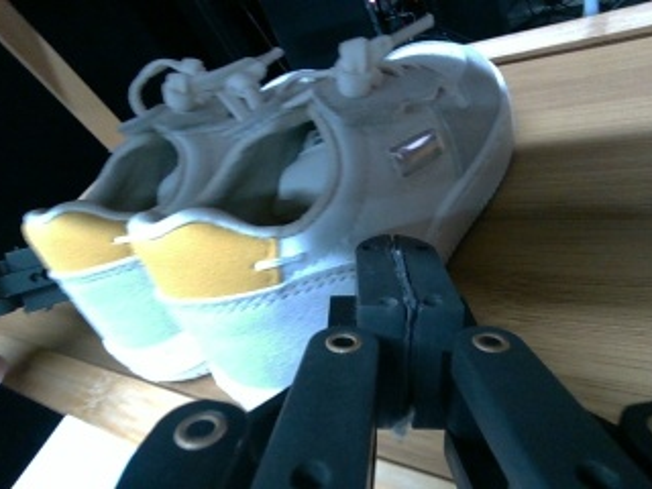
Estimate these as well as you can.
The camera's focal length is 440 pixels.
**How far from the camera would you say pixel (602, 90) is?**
6.5 inches or so.

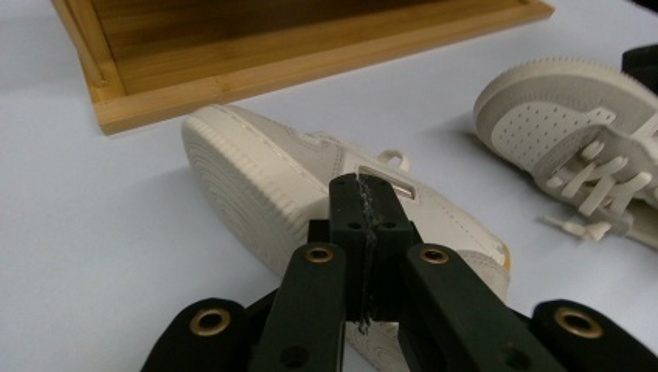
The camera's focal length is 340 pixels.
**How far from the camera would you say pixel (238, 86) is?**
9.4 inches or so.

